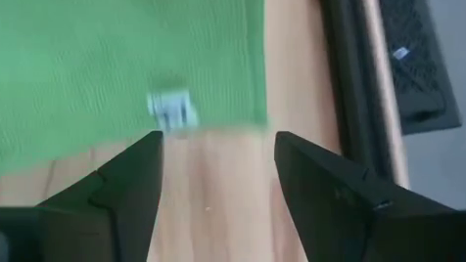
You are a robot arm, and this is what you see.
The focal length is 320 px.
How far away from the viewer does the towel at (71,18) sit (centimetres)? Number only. 17.6
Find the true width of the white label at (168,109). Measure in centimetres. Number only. 2.5
